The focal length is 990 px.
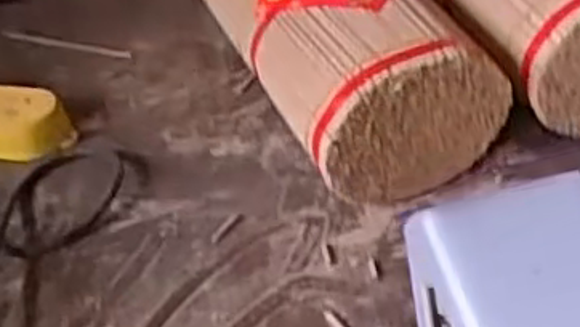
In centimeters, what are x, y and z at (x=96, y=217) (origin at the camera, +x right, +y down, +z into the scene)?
(-14.7, 4.1, 76.6)

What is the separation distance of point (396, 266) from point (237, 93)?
268 millimetres

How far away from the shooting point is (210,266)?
69.9 centimetres

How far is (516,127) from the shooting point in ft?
2.539

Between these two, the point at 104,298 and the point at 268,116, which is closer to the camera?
the point at 104,298

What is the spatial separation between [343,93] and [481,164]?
14.2cm

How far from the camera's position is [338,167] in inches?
27.19

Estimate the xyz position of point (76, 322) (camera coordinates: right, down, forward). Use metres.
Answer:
(-0.146, 0.110, 0.689)

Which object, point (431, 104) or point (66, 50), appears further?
point (66, 50)

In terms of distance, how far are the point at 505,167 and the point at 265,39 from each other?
0.206m

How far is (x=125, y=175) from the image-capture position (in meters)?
0.798

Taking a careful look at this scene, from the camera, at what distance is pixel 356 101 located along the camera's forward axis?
662mm

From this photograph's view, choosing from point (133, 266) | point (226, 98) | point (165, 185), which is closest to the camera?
point (133, 266)

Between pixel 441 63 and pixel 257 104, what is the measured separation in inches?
8.74

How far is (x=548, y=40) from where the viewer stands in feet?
2.296

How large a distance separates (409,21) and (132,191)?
0.253 metres

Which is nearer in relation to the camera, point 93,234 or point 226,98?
point 93,234

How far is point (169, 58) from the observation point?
0.908 metres

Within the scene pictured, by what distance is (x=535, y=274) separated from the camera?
6.68 inches

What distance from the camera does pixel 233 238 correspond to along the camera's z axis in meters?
0.720

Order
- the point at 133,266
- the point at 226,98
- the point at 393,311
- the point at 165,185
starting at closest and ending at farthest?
the point at 393,311 → the point at 133,266 → the point at 165,185 → the point at 226,98

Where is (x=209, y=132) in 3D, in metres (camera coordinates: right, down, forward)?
(-0.067, -0.026, 0.829)

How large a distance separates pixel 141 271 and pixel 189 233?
0.153 feet
